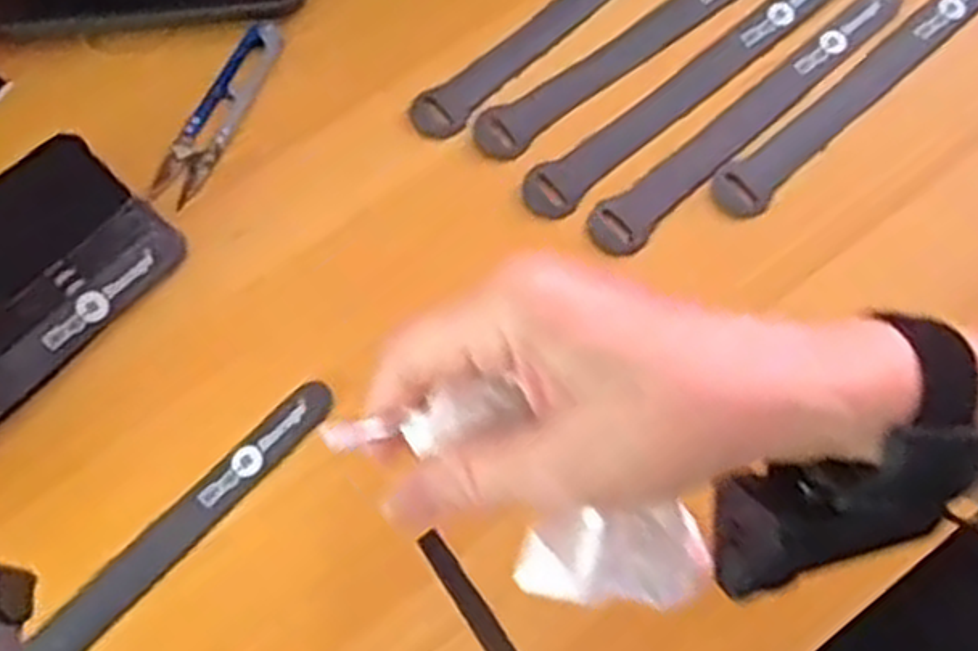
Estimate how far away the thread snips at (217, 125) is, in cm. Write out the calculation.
Edge pixels: (273, 21), (166, 192)
Physical size: about 9.8 cm
Size in pixels = sqrt((273 - 166)^2 + (192 - 21)^2) = 202 px
Focal length: about 1120 px
Distance from the camera = focal length * physical size / size in pixels = 1120 * 9.8 / 202 = 54.3 cm
